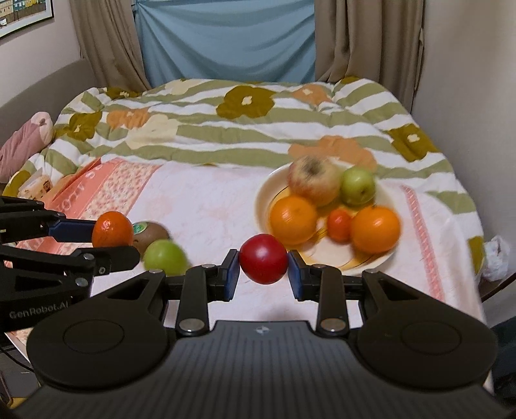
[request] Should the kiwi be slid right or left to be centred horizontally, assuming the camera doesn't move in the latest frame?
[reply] right
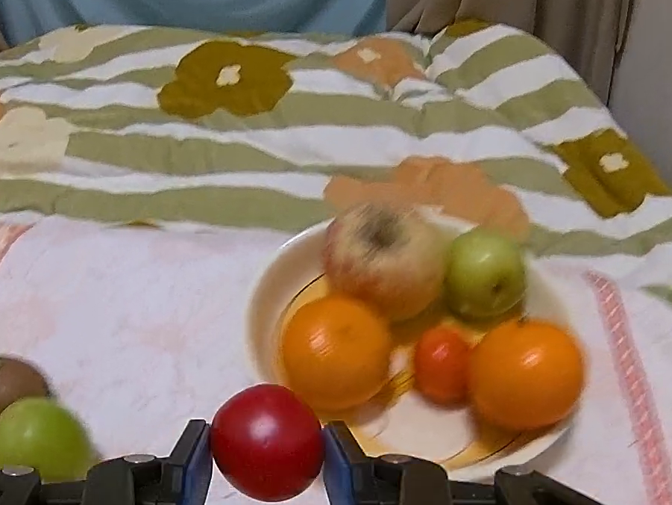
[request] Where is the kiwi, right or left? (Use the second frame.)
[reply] left
